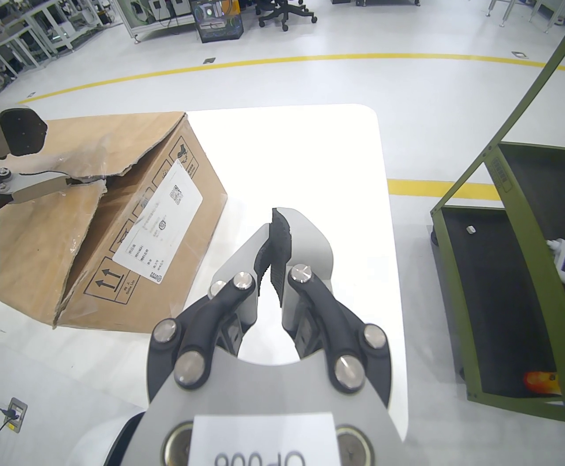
farther target (the spot at pixel x=296, y=181, the spot at pixel x=395, y=9): the spot at pixel x=395, y=9
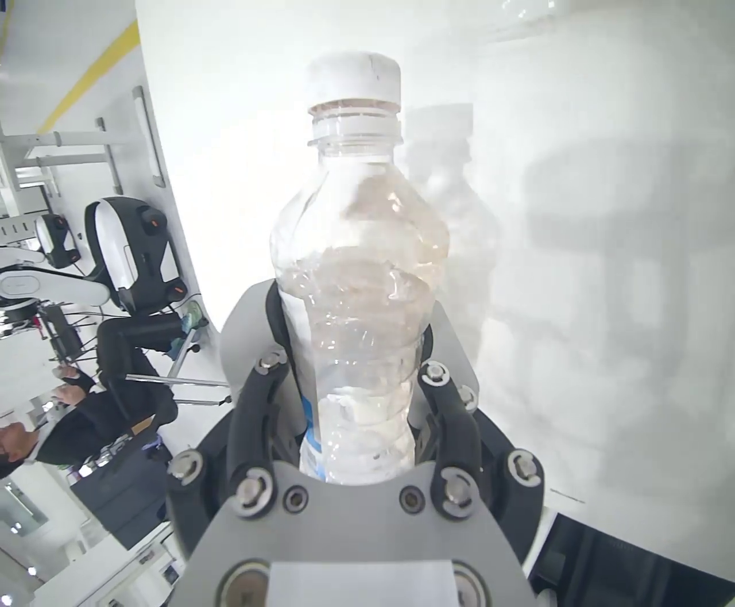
farther target (the spot at pixel x=648, y=134, the spot at pixel x=608, y=464): the spot at pixel x=608, y=464
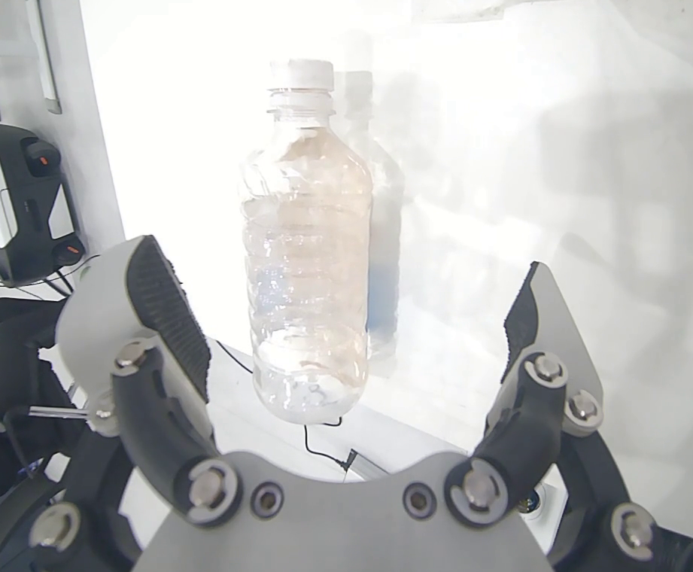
farther target (the spot at pixel x=69, y=236, the spot at pixel x=206, y=242): the spot at pixel x=69, y=236
